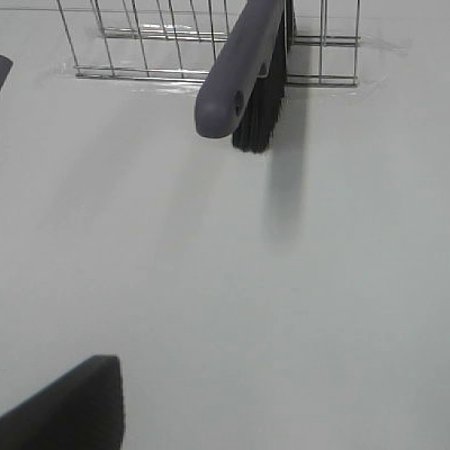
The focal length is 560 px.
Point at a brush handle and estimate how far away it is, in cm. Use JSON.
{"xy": [243, 61], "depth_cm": 39.5}
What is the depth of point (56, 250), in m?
0.450
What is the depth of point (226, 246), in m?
0.455
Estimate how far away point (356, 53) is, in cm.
61.7
